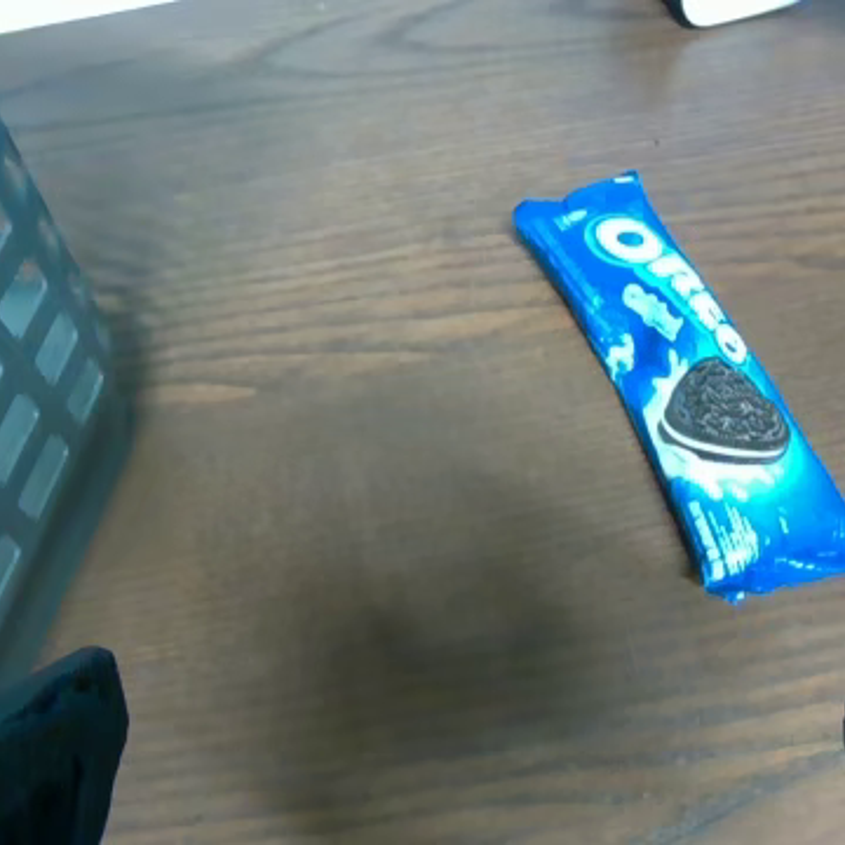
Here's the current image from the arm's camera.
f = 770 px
- Give me the range from the camera to the cookie wrapper at (773, 536). [cm] Reply in plain English.
- Somewhere near 24.1 cm.
- In the real world, how wide is the cookie wrapper at (773, 536) (cm)? Reply in plain English.
- I'd put it at 4.8 cm.
